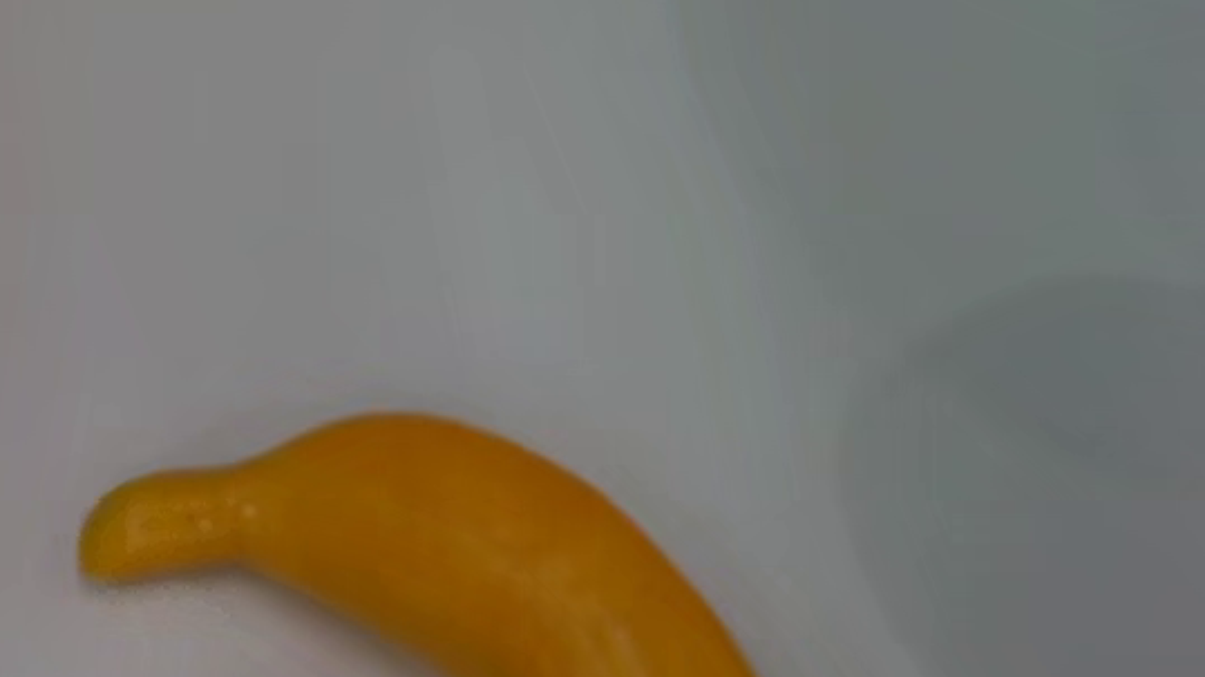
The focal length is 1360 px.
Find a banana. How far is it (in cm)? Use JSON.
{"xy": [446, 537], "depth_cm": 22.0}
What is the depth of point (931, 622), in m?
0.261
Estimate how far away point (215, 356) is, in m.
0.265
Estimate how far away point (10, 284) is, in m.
0.267
